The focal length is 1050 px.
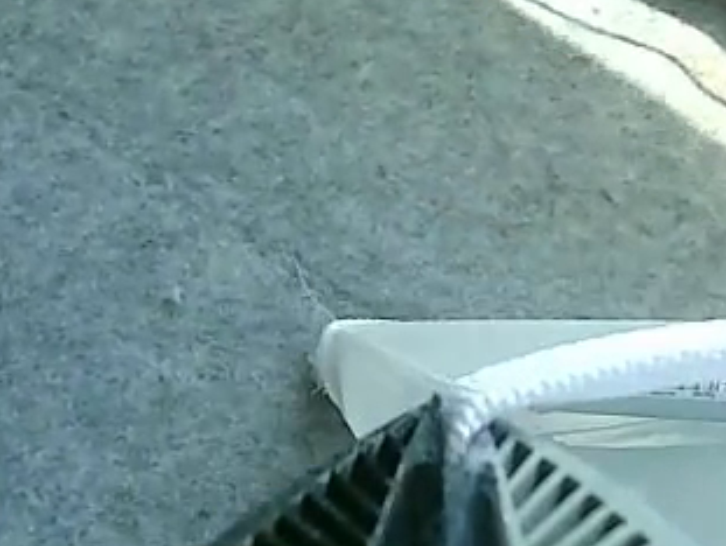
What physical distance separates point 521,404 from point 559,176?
0.801ft

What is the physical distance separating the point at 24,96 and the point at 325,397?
0.145 meters

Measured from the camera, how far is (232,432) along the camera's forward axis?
0.310 metres

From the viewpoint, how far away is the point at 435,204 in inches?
14.04

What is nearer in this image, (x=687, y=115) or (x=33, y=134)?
(x=33, y=134)

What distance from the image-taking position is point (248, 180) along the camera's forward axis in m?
0.355

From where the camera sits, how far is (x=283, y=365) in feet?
1.055

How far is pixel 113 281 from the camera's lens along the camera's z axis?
1.086 ft

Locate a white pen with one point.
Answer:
[701,400]

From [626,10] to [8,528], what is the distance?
288 millimetres

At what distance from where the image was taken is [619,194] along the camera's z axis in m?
0.366

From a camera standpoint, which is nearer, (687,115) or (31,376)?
(31,376)

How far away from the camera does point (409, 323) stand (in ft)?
0.994

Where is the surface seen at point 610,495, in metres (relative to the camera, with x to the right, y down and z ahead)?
(0.027, 0.024, 0.111)

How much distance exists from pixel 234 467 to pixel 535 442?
192mm

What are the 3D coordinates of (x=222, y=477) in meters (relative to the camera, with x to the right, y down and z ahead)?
(-0.039, 0.058, 0.303)

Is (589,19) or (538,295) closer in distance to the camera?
(538,295)

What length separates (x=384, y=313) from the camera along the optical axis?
1.093ft
